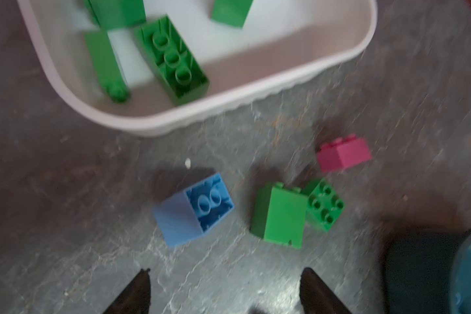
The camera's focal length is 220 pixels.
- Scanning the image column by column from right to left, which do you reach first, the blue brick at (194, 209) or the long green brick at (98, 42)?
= the blue brick
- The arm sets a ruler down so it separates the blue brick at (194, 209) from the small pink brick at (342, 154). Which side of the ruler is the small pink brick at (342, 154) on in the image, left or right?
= right
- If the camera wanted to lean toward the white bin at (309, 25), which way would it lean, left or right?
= right
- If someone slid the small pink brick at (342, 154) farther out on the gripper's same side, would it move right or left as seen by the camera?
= right
